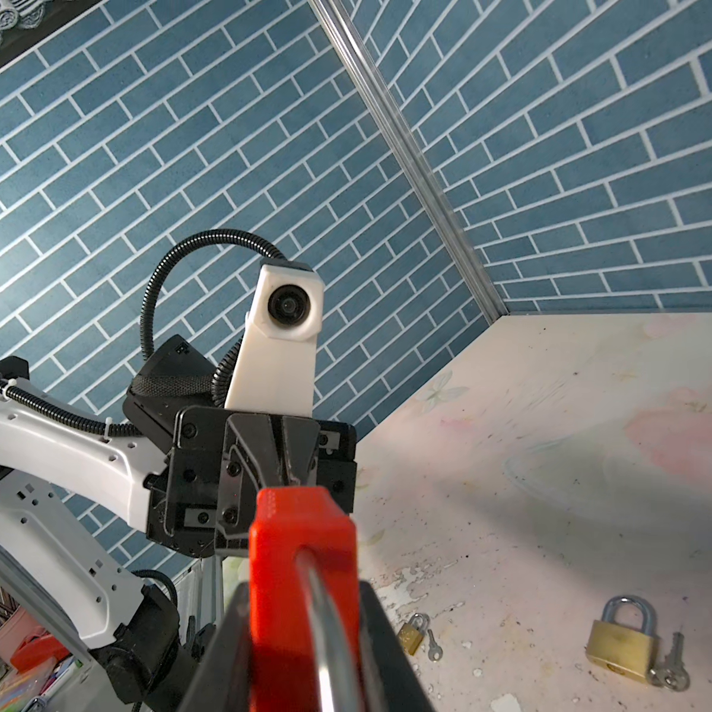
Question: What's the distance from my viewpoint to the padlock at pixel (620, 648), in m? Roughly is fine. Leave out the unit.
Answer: 0.27

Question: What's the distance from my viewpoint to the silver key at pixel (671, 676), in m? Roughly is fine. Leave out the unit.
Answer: 0.25

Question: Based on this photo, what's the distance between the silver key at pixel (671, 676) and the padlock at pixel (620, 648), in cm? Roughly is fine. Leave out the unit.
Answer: 3

